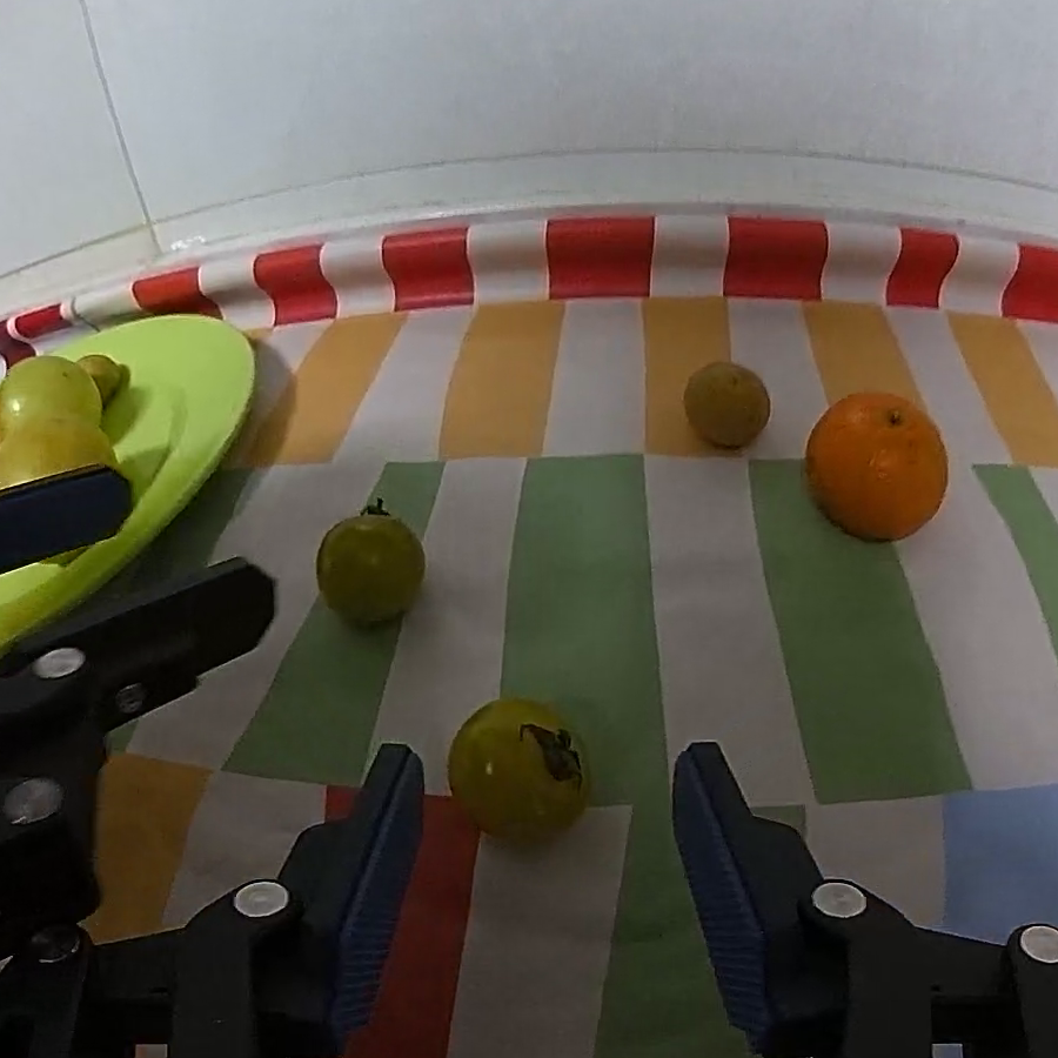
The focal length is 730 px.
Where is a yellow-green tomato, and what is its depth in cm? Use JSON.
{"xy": [521, 768], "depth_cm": 13.2}
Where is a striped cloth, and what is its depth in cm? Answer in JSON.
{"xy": [868, 654], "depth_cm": 16.7}
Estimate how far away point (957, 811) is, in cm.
13.6
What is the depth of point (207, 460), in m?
0.217
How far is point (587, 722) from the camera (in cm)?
16.4
